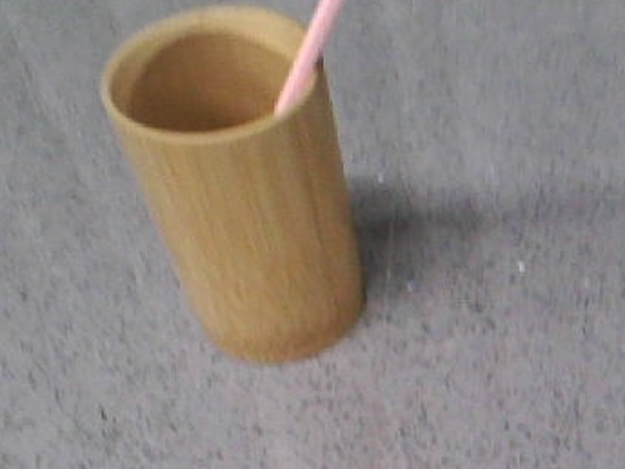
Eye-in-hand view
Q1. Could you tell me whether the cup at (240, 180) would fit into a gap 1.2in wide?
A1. No.

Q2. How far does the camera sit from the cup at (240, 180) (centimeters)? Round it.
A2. I'd say 31cm.

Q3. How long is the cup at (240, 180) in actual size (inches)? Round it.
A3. 6in, roughly.

